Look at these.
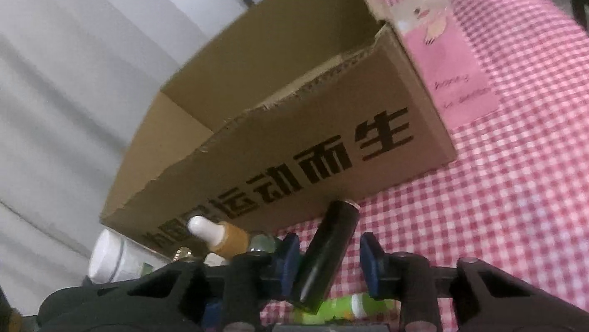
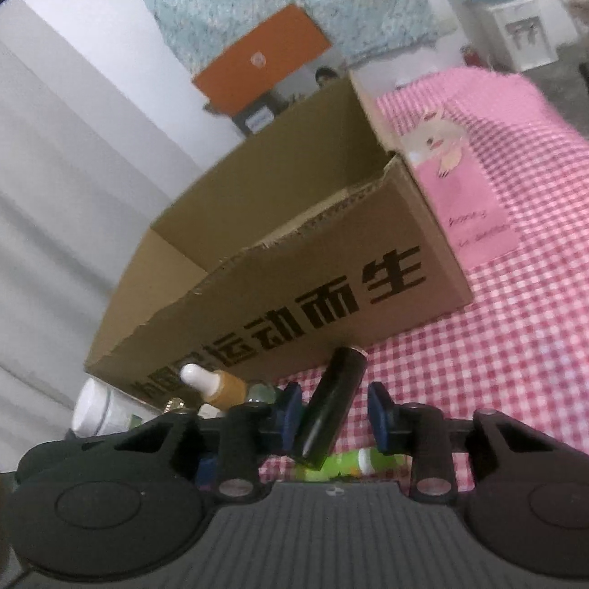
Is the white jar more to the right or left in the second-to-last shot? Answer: left
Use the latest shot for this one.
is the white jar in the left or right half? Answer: left
